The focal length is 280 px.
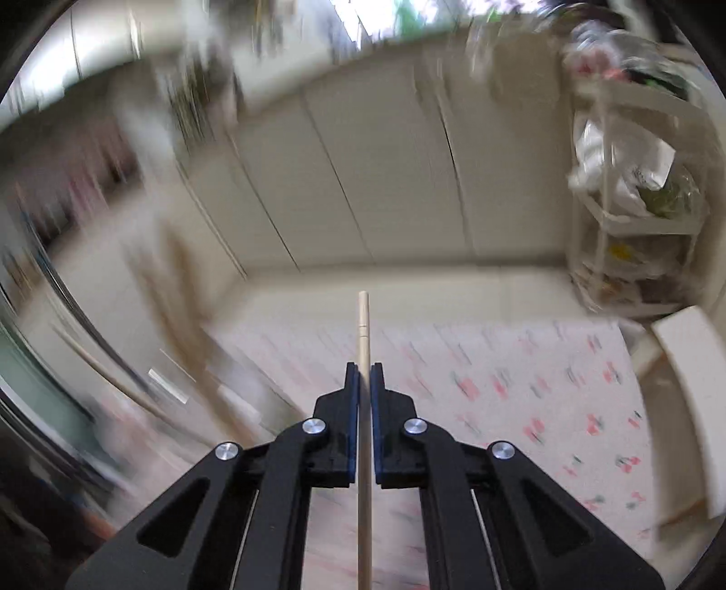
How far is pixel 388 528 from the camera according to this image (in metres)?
0.142

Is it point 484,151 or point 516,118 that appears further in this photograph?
point 484,151

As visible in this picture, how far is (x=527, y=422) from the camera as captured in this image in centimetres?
16.1

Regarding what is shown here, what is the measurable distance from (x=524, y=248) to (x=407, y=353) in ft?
2.598

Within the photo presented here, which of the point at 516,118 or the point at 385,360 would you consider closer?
the point at 385,360

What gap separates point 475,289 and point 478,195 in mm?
303

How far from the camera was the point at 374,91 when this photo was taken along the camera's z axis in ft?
2.038

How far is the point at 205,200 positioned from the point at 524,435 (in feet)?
4.790

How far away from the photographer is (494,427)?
17.0 centimetres

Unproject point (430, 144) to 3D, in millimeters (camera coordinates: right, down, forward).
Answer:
(187, -457, 690)

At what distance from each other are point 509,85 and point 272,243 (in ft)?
3.668

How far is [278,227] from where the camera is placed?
1133 mm

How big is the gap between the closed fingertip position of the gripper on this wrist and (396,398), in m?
0.035

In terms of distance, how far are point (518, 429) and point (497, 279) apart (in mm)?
797

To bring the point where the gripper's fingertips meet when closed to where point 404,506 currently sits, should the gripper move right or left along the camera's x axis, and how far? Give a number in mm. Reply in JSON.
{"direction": "right", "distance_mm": 25}

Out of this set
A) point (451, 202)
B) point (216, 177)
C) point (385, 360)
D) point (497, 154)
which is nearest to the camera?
point (385, 360)

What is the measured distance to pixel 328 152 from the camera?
0.812 meters

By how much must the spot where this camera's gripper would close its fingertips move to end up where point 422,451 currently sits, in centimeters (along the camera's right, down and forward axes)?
(1.5, 0.5, -5.9)

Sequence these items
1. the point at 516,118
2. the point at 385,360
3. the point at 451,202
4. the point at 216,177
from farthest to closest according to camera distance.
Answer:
the point at 216,177 > the point at 451,202 > the point at 516,118 > the point at 385,360

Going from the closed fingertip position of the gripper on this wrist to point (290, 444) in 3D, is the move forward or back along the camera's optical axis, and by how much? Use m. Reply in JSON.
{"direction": "back", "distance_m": 0.059}

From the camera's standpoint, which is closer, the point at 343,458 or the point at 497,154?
the point at 343,458

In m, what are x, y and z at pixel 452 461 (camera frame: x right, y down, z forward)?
(0.023, 0.041, 0.062)

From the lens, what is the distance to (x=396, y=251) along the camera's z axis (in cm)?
103.6

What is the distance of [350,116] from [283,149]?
282mm

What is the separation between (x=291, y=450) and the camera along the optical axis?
6.7 cm

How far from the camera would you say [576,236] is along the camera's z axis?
0.638 m

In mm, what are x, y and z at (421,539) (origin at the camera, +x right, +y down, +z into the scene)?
(36, 151, 129)
